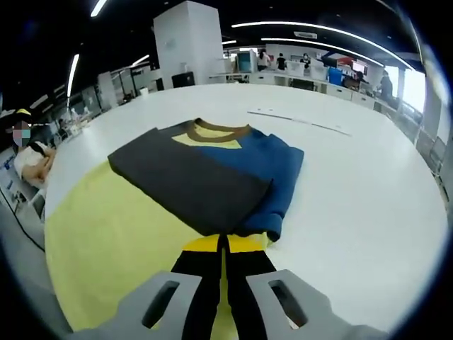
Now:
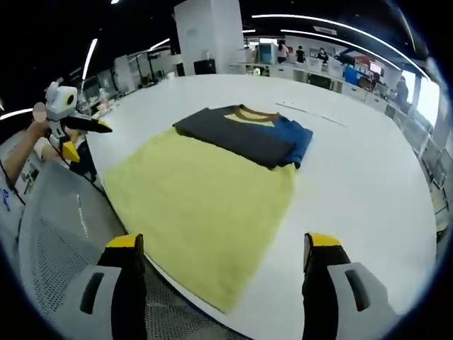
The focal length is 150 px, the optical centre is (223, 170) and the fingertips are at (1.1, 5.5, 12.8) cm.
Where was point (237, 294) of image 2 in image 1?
out of view
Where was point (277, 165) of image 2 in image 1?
[234, 233]
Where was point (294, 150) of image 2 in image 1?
[271, 198]
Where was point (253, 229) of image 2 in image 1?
out of view
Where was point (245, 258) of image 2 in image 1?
out of view
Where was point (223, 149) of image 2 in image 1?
[151, 198]
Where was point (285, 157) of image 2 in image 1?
[251, 217]
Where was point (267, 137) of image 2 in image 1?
[223, 169]
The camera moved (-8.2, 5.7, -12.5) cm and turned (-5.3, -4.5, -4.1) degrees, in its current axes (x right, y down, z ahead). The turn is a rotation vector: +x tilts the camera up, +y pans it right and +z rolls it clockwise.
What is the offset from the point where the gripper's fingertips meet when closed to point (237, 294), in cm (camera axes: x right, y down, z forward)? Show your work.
Match in image 1: out of view, so can't triangulate
Estimated depth ~ 12.0 cm
Right of the camera ~ 1.5 cm
Down from the camera ~ 13.5 cm
Offset = (right, down, depth) - fingertips = (1.5, 13.5, 12.0) - (1.1, 5.5, 12.8) = (0.4, 8.0, -0.8) cm
Would closing now pinch that exact spot? no
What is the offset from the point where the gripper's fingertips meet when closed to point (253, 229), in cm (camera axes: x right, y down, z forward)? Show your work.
Match in image 1: out of view, so can't triangulate
Estimated depth ~ 17.8 cm
Right of the camera ~ 3.7 cm
Down from the camera ~ 7.6 cm
Offset = (right, down, depth) - fingertips = (3.7, 7.6, 17.8) - (1.1, 5.5, 12.8) = (2.6, 2.1, 5.0) cm
Would closing now pinch that exact spot? no
